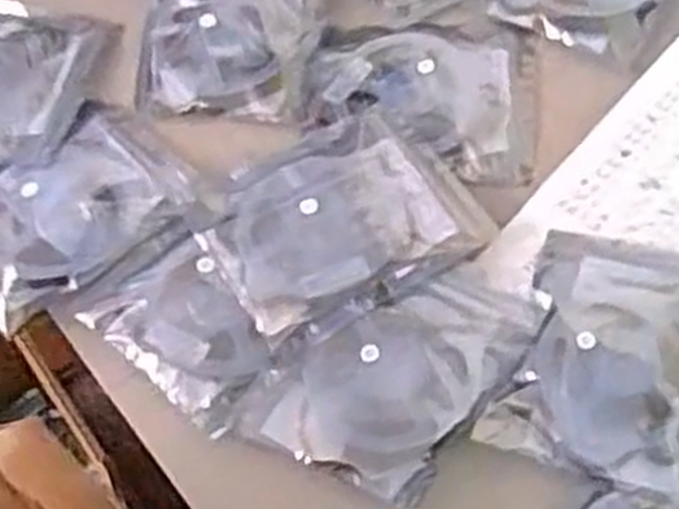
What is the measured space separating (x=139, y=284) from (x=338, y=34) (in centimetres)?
21.9

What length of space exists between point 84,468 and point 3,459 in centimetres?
5.1

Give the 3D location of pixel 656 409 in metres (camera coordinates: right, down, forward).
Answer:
(0.172, 0.084, 0.523)

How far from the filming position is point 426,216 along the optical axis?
1.974 feet

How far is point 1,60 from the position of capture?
73.2 centimetres

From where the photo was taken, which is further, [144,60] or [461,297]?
[144,60]

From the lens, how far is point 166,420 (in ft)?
1.88

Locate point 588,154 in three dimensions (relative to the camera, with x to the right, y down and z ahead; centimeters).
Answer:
(15.8, -6.4, 62.8)

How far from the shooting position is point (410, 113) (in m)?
0.65

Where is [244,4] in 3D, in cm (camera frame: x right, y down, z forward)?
(-6.2, -16.8, 71.7)

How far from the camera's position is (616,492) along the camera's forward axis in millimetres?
512

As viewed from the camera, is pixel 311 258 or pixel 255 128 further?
pixel 255 128

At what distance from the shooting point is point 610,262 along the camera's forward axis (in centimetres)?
58.1

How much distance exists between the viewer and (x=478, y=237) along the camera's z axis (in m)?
0.59

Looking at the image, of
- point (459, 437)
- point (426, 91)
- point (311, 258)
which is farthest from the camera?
point (426, 91)

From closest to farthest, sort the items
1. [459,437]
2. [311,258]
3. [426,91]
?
1. [459,437]
2. [311,258]
3. [426,91]

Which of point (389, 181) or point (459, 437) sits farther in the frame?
point (389, 181)

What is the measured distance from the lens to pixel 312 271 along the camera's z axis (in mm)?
592

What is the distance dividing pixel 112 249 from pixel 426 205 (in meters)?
0.19

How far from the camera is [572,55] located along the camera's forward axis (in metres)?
0.67

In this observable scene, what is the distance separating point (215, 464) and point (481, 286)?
181 mm

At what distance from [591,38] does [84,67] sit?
34.0 centimetres

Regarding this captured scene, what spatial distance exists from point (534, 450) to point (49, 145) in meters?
0.37
